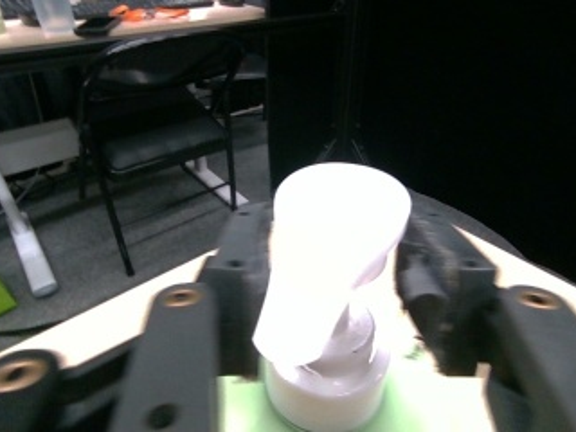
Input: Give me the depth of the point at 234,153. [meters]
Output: 2.05 m from the camera.
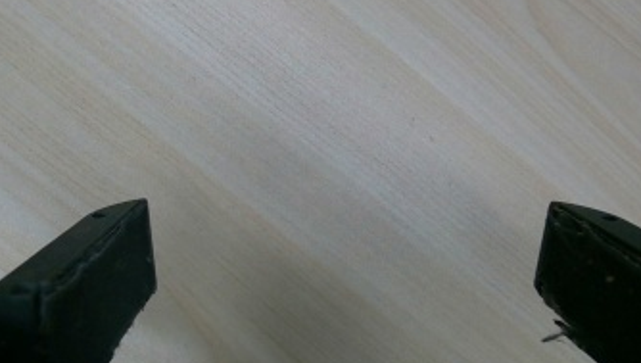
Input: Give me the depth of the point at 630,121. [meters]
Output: 0.18 m from the camera.
